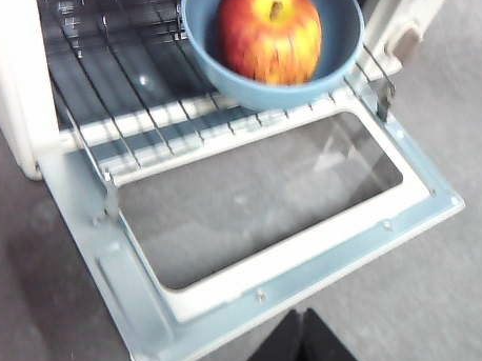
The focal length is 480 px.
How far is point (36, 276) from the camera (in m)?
0.322
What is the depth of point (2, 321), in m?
0.301
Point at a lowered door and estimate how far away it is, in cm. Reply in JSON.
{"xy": [275, 227], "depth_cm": 39.8}
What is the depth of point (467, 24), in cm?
65.3
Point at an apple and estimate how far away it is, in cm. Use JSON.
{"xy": [270, 31], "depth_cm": 32.8}
